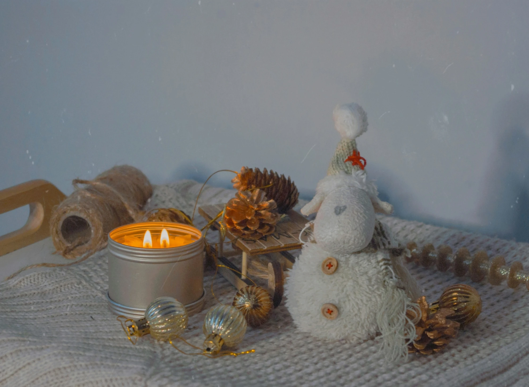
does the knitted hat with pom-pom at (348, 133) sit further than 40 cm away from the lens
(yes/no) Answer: Yes.
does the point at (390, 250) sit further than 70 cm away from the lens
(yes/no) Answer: No.
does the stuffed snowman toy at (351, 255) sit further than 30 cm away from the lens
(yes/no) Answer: Yes.
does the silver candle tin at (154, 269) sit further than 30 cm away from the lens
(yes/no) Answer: Yes.
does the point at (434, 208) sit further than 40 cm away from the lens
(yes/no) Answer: Yes.
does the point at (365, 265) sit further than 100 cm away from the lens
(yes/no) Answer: No.
